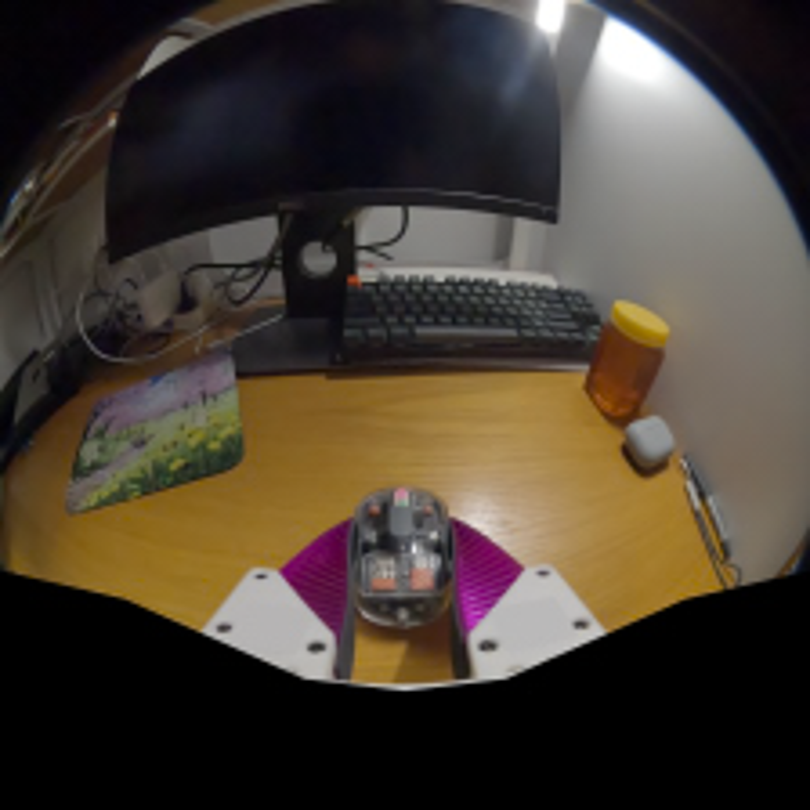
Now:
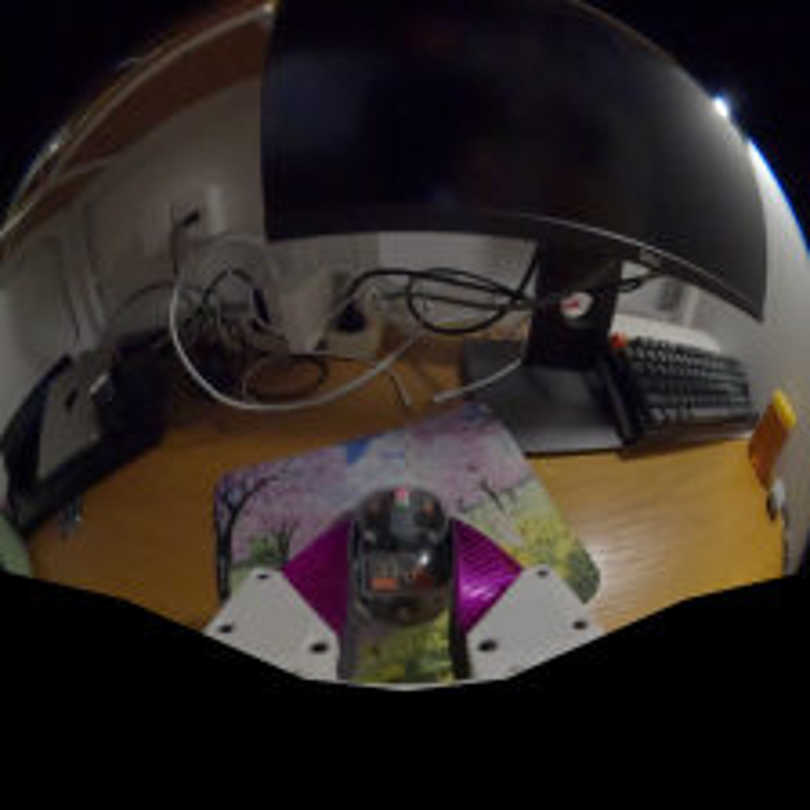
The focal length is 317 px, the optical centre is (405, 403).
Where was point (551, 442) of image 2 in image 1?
[262, 365]
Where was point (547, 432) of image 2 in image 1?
[265, 359]
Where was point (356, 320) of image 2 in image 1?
[188, 302]
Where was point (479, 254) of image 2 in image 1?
hidden
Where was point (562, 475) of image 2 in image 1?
[261, 388]
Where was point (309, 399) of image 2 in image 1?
[151, 357]
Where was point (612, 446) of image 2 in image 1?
[319, 367]
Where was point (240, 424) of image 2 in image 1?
[115, 375]
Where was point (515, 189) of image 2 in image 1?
[194, 205]
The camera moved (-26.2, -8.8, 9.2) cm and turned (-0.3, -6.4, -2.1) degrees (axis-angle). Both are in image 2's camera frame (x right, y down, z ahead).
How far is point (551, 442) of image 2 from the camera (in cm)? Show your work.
In image 1: (262, 365)
Lens distortion: too large to triangulate
Estimated depth: about 26.9 cm
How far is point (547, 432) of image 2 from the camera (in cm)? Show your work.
In image 1: (265, 359)
Lens distortion: too large to triangulate
Estimated depth: about 27.9 cm
